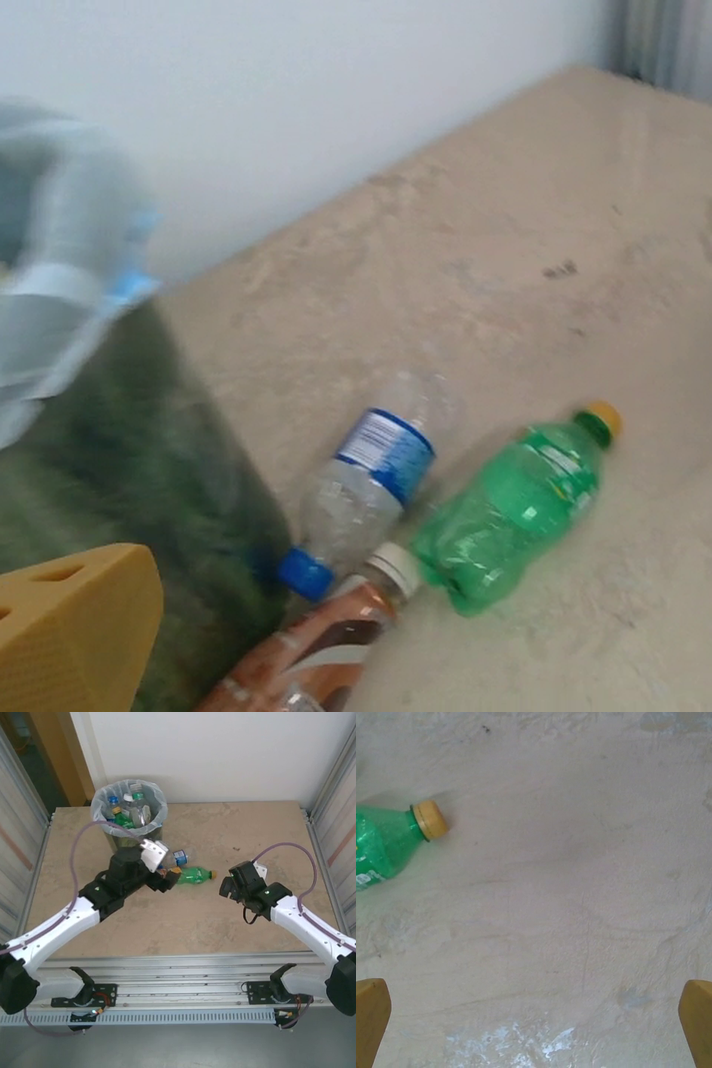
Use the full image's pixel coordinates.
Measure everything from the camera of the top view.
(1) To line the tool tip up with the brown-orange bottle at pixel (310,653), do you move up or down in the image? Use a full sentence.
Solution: For the fingers to point right at the brown-orange bottle at pixel (310,653), the wrist-cam view says move down.
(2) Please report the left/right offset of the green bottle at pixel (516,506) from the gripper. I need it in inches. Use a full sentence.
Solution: With respect to the gripper tips, the lateral displacement of the green bottle at pixel (516,506) is 1.6 inches to the right.
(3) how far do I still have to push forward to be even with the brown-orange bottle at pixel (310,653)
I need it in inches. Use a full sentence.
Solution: The forward offset of the brown-orange bottle at pixel (310,653) from the gripper's fingertips along the gripper's axis is 4.8 inches.
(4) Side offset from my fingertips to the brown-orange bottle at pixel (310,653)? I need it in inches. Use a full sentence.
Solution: In the left-right direction, the brown-orange bottle at pixel (310,653) is displaced from the claw by 2.5 inches to the left.
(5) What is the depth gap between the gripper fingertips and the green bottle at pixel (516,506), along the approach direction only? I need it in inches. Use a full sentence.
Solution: The along-axis distance from the fingertips to the green bottle at pixel (516,506) works out to 7.0 inches.
